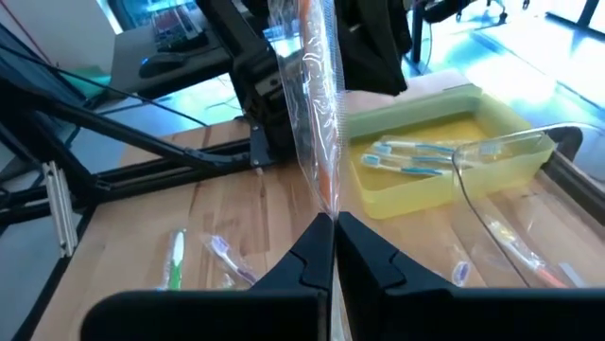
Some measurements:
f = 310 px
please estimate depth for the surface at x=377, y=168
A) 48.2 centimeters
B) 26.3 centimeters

A

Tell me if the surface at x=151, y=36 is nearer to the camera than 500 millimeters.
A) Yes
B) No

B

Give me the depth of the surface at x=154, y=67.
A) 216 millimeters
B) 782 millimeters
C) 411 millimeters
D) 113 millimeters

B

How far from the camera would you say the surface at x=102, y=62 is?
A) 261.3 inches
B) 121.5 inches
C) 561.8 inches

B

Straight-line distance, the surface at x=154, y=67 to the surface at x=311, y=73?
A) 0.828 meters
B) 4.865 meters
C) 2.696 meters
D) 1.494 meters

A

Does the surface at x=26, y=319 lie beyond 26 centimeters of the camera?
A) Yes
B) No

A

